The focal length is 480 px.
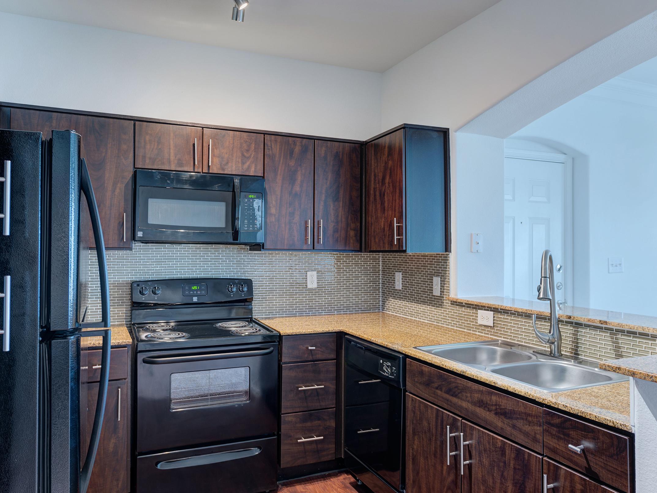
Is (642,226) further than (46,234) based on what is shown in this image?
Yes

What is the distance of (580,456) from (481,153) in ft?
6.22

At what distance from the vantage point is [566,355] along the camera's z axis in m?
2.07

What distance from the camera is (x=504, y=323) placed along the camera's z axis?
96.2 inches

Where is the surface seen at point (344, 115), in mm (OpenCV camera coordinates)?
(115, -945, 3464)

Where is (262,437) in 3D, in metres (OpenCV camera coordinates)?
(-0.36, 1.04, 2.61)

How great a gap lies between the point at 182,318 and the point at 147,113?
1276 millimetres

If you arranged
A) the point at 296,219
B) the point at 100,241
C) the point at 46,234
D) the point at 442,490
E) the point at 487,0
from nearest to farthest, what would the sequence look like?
the point at 46,234, the point at 100,241, the point at 442,490, the point at 487,0, the point at 296,219

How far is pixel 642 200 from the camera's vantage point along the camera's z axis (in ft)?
12.3

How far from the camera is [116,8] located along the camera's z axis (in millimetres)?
2581

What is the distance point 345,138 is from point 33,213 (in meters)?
2.40

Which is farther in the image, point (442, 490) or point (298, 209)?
point (298, 209)

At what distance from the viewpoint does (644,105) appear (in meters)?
3.74

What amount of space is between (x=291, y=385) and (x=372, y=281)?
1149 mm

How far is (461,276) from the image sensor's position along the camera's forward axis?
2.78 metres

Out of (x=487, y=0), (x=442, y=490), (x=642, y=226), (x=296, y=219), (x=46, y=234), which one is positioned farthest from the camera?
(x=642, y=226)

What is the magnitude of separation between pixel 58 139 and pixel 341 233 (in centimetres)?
208

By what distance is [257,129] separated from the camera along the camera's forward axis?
317 centimetres

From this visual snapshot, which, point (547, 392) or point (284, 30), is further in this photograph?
point (284, 30)

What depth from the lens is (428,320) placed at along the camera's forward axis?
3039mm

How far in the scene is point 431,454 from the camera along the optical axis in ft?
6.64

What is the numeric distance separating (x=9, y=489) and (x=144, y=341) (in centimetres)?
127

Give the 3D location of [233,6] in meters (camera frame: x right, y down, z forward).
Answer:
(-0.49, -1.24, 2.47)
